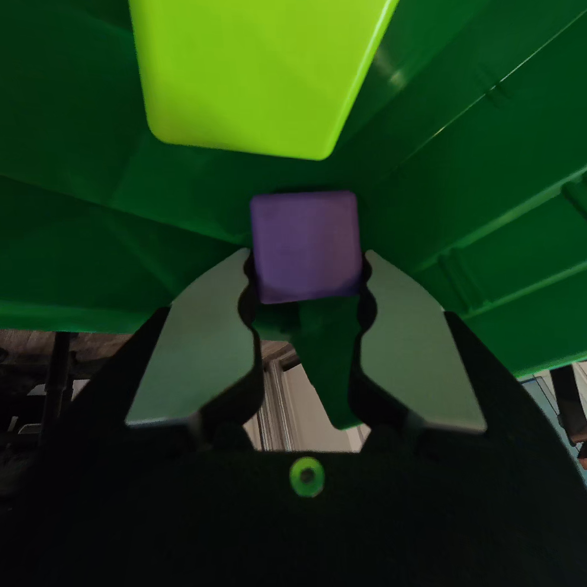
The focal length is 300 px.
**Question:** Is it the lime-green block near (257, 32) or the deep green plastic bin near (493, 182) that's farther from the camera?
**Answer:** deep green plastic bin

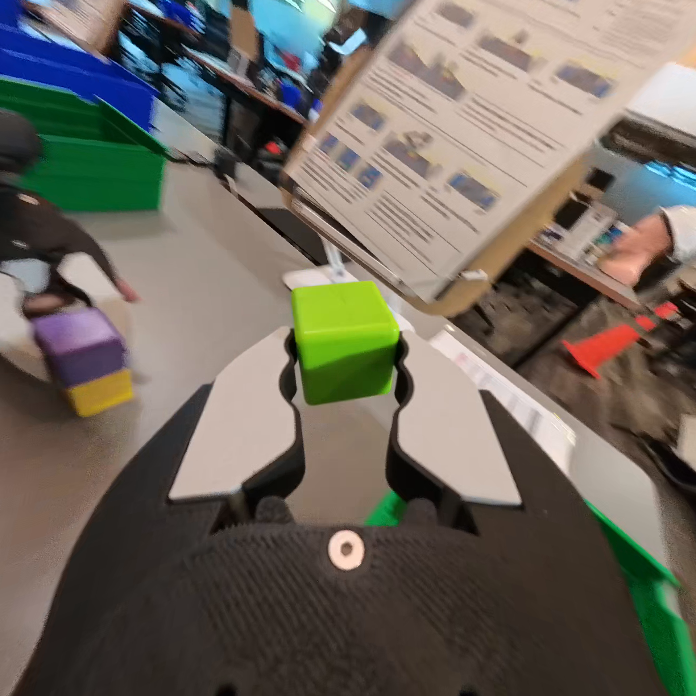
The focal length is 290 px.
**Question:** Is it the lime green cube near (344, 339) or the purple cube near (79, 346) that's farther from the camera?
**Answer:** purple cube

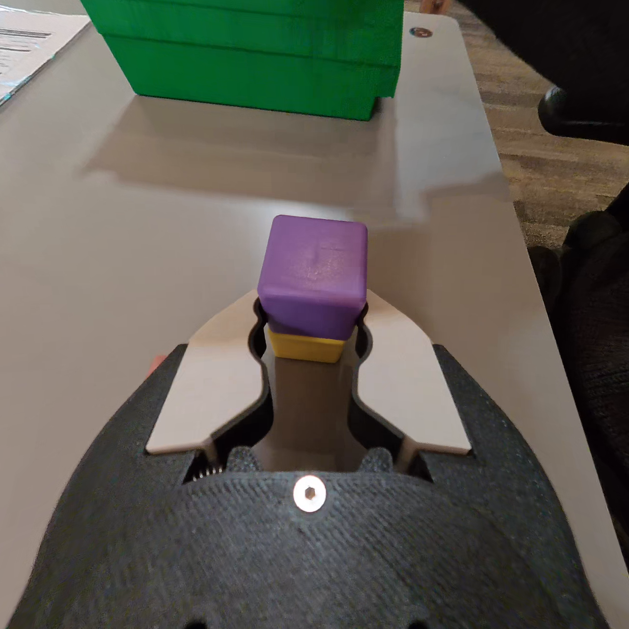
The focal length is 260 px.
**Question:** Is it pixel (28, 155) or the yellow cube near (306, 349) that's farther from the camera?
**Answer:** pixel (28, 155)

